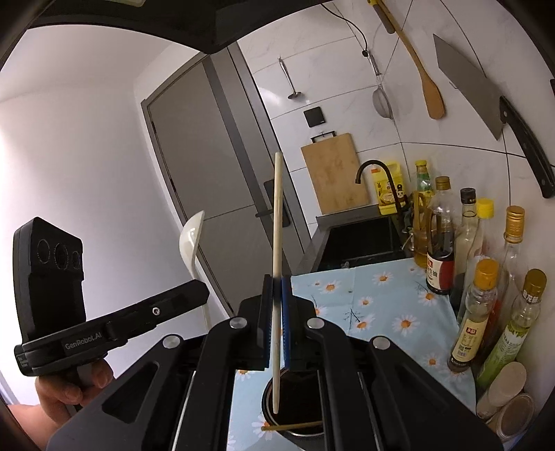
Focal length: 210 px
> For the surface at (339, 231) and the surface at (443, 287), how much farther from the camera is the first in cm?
66.2 cm
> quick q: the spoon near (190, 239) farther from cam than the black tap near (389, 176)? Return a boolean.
False
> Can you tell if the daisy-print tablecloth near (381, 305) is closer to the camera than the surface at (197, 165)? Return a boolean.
True
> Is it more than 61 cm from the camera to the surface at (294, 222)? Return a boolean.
True
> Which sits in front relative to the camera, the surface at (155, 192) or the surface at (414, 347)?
The surface at (414, 347)
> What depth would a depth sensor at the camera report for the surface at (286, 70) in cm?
86.3 cm
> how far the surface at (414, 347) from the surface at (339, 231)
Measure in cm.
75.9 cm
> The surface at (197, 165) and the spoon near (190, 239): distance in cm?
131.7 cm
